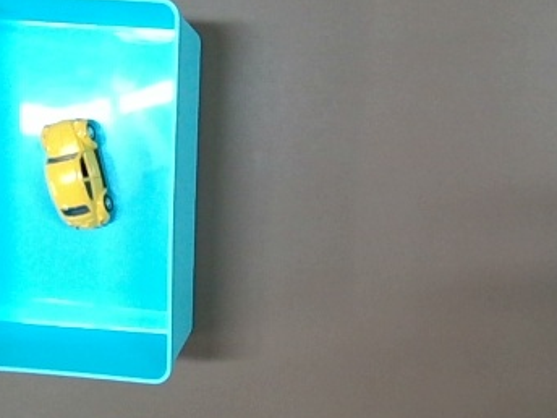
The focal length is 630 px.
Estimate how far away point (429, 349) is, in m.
0.640
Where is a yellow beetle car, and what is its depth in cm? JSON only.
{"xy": [73, 172], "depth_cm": 57.8}
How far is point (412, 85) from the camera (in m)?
0.598
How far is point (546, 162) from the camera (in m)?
0.608
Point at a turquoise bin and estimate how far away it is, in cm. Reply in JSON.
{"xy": [5, 287], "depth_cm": 63.6}
